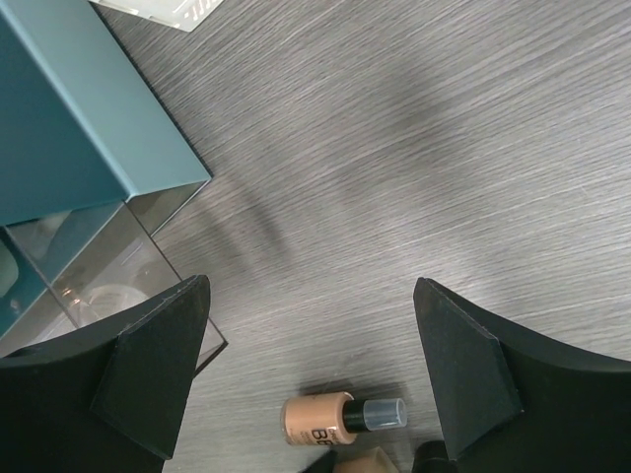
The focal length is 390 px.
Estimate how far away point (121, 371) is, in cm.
8.3
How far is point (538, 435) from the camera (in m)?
0.067
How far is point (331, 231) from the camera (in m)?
0.276
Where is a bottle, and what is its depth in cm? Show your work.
Pixel: (322, 419)
Opposite edges: (281, 421), (405, 414)
Span in the image = sqrt((405 - 281)**2 + (421 - 414)**2) = 124 px
True span ~ 9.5 cm
Distance from the camera = focal length * true span / span in the image = 390 * 9.5 / 124 = 29.9 cm
